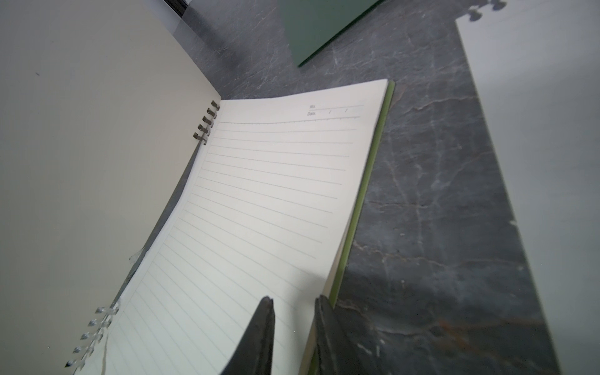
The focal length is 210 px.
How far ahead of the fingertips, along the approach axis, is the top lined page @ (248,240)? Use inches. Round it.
Close to 2 in.
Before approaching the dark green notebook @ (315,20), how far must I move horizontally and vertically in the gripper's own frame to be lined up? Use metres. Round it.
Move 0.02 m right and 0.13 m up.
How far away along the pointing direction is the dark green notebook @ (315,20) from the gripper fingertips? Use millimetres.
182 mm along the approach axis.
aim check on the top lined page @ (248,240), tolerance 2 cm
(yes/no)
No
